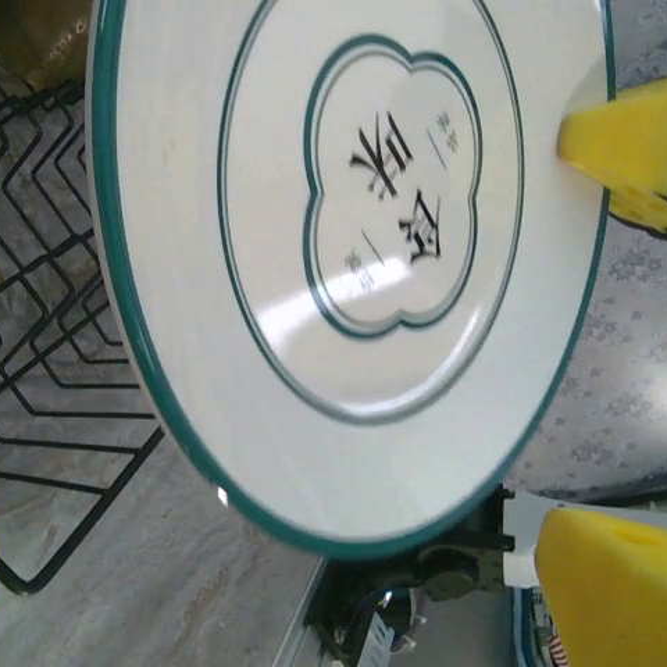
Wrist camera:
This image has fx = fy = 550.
horizontal and vertical fingertip correction for the white plate at (350, 239):
Right 22 mm; up 34 mm
fingertip approach offset of the white plate at (350, 239):
66 mm
